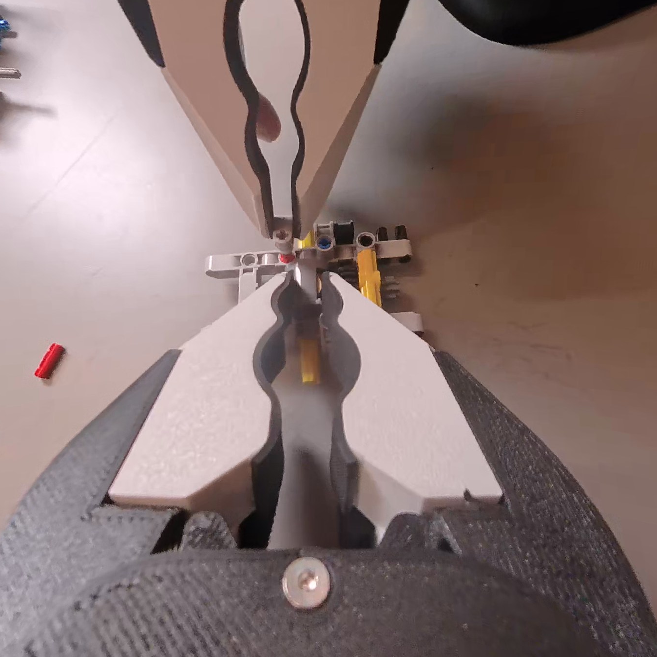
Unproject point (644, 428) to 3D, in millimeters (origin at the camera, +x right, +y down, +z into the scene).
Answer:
(120, 37, 157)

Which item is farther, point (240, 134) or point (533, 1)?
point (533, 1)

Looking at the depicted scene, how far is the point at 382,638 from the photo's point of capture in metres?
0.047

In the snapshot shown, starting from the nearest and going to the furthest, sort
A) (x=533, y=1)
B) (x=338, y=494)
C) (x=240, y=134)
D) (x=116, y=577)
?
(x=116, y=577), (x=240, y=134), (x=338, y=494), (x=533, y=1)

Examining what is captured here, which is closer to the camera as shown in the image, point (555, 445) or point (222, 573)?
point (222, 573)

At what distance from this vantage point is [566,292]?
0.567 feet

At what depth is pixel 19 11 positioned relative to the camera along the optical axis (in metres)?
0.228

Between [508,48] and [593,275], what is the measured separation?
0.133m

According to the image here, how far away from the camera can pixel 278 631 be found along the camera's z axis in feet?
0.154

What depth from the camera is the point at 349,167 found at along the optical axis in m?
0.193

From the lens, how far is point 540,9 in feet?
0.647

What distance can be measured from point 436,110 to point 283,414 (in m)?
0.169

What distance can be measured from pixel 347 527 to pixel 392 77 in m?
0.218

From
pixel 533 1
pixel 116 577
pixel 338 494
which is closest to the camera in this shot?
pixel 116 577

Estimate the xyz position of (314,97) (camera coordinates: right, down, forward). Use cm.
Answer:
(-0.4, -6.9, 11.4)

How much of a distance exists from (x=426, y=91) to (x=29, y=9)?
9.87 inches

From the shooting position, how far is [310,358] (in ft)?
0.481

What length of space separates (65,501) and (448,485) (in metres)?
0.063

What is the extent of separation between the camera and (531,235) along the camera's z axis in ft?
0.592

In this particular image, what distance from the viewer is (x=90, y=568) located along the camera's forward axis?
55mm

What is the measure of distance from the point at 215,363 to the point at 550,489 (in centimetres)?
7.0

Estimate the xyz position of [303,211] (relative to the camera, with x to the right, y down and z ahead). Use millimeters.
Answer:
(-9, -42, 139)

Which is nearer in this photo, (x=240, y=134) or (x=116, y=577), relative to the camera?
(x=116, y=577)
